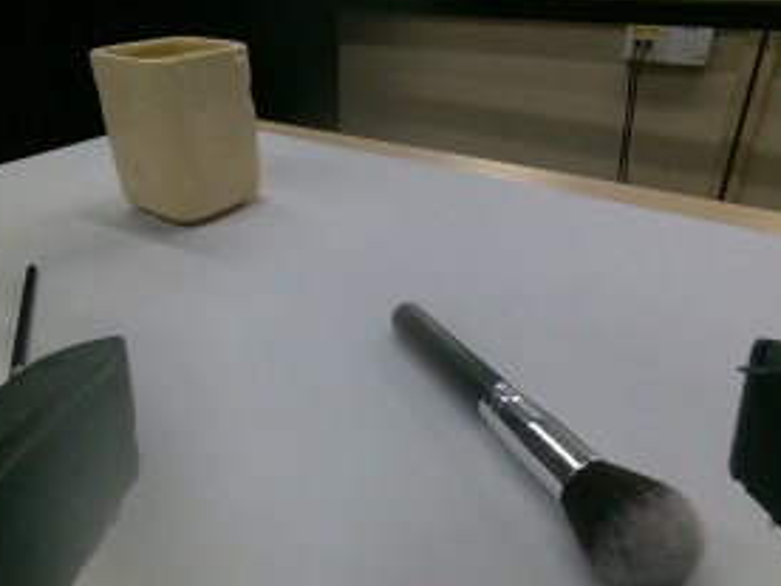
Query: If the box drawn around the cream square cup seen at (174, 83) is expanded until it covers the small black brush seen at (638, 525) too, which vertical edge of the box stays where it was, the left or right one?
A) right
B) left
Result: B
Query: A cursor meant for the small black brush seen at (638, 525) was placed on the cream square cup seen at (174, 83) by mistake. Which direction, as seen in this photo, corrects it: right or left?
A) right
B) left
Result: A
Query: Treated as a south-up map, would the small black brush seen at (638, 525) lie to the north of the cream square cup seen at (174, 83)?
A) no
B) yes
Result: B
